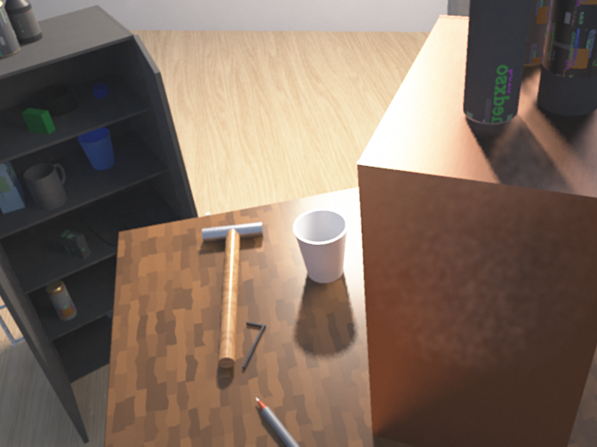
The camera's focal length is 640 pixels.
**Guess how far the cup at <322, 254> is from the lens. Measure in inches.**
41.0 inches.

**From the camera's point of view, which is nearer: the hex key at <255, 342> or the spot at <76, 247>?**
The hex key at <255, 342>.

**the depth at the spot at <81, 195> in inches?**
73.1 inches.

**What depth does the camera see the hammer at <230, 282> at in inches?**
42.7 inches.

**Quick one: depth of the spot at <566, 221> in inches?**
21.1 inches.

**I want to know how far the cup at <322, 254> is from the hammer at <230, 282>. Measure in inches.**
6.5 inches.

**Give me the range from the camera to the spot at <317, 243>. Measure in inches.**
40.2 inches.

**Which one is closer up, the spot at <332, 253> or the spot at <266, 229>?**
The spot at <332, 253>.

